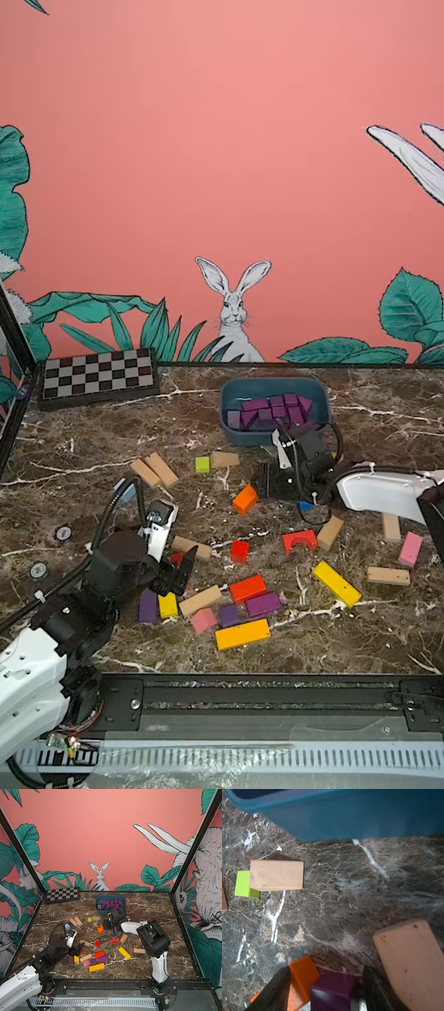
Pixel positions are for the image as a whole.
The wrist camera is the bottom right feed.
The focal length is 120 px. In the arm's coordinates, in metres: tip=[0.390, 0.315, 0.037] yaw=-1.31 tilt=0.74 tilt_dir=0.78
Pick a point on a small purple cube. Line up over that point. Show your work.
Small purple cube: at (332, 989)
Where the gripper would land: (335, 966)
Offset right in the image ≈ 0.008 m, ignoring height (the point only appears left of the landing spot because of the viewpoint)
Offset up in the image ≈ -0.005 m
Image right, in the arm's axes = (cos(yaw), sin(yaw)) = (cos(-1.31), sin(-1.31)) = (0.258, -0.966)
Image up, in the arm's axes = (-sin(yaw), cos(yaw)) = (0.966, 0.258)
Move = offset right * image right + offset up * image up = 0.008 * (0.258, -0.966) + (-0.005) * (0.966, 0.258) = (-0.003, -0.009) m
New position = tip + move = (0.390, 0.315) + (-0.003, -0.009) = (0.387, 0.306) m
Distance to move = sqrt((-0.003)^2 + (-0.009)^2) = 0.009 m
Lined up before moving (within 0.02 m)? 0.009 < 0.02, so yes
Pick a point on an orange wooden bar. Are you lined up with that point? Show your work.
Orange wooden bar: at (303, 973)
Where the gripper would land: (335, 966)
Offset right in the image ≈ -0.019 m
Offset up in the image ≈ -0.002 m
Image right, in the arm's axes = (cos(yaw), sin(yaw)) = (cos(-1.31), sin(-1.31)) = (0.258, -0.966)
Image up, in the arm's axes = (-sin(yaw), cos(yaw)) = (0.966, 0.258)
Move = offset right * image right + offset up * image up = -0.019 * (0.258, -0.966) + (-0.002) * (0.966, 0.258) = (-0.007, 0.018) m
New position = tip + move = (0.390, 0.315) + (-0.007, 0.018) = (0.383, 0.333) m
Distance to move = sqrt((-0.007)^2 + 0.018^2) = 0.019 m
Lined up (within 0.02 m)? 0.019 < 0.02, so yes
